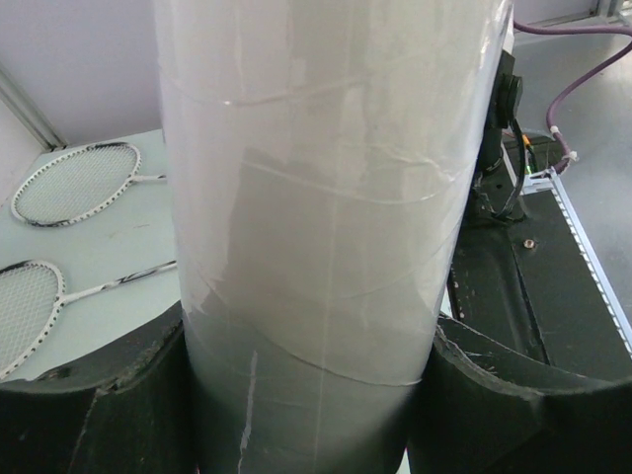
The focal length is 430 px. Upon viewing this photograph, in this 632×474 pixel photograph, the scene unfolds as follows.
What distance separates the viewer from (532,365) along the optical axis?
0.254ft

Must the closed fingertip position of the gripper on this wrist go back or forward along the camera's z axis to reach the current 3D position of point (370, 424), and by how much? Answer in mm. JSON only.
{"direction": "back", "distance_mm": 66}

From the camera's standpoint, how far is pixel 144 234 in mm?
574

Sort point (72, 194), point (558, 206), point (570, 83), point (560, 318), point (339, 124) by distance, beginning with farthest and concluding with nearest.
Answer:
point (72, 194)
point (570, 83)
point (558, 206)
point (560, 318)
point (339, 124)

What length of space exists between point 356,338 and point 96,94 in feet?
2.905

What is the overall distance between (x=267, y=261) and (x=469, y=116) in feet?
0.127

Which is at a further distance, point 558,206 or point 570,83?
point 570,83

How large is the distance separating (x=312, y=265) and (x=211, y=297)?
0.021 metres

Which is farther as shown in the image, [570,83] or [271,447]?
[570,83]

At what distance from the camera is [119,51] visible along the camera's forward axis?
732mm

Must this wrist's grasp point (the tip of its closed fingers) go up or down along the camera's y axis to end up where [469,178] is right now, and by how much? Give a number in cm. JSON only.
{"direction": "up", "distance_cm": 2.8}

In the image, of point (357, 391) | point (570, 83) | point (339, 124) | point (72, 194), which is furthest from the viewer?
point (72, 194)

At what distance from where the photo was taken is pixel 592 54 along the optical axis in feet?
1.949

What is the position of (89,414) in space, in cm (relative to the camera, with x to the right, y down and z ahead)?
(-2.9, 2.3, 5.4)

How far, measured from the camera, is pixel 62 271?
56.8 cm

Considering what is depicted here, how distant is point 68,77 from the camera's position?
0.773 m

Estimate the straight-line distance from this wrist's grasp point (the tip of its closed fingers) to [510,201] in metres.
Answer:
0.362

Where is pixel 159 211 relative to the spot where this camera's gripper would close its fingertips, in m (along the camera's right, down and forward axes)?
(-0.219, -0.054, 0.450)

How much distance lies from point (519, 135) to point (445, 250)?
436 mm

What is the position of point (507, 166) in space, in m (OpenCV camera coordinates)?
(0.213, -0.079, 0.473)

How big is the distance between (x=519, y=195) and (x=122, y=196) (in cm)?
54.9

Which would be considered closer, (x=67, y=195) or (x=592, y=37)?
(x=592, y=37)

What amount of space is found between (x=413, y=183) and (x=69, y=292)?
1.898 feet

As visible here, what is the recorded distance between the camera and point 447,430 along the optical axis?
80mm

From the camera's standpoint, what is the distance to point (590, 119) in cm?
51.0

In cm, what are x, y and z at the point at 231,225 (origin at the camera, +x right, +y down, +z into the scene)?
(-1.3, -0.2, 6.6)

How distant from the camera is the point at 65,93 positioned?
79.7cm
